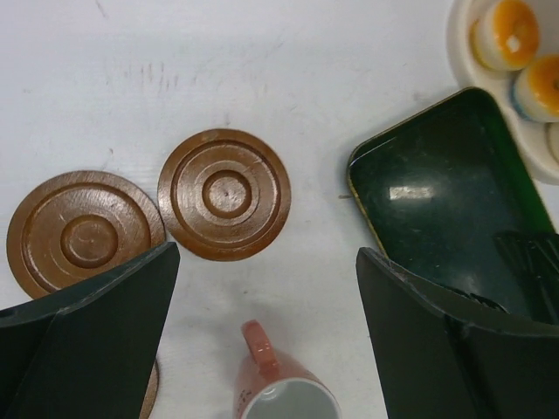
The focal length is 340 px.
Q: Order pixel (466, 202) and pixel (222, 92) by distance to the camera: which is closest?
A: Pixel (222, 92).
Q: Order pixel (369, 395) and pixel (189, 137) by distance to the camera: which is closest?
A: Pixel (189, 137).
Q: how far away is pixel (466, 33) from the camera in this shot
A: 13.2 inches.
